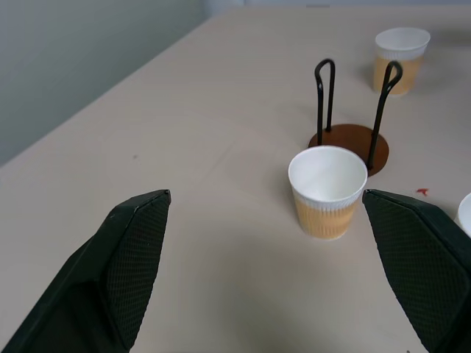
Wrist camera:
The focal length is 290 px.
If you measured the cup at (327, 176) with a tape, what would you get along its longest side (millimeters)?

96 mm

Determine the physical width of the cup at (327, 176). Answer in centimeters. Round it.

7 cm

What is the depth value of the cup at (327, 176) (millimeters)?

307 mm

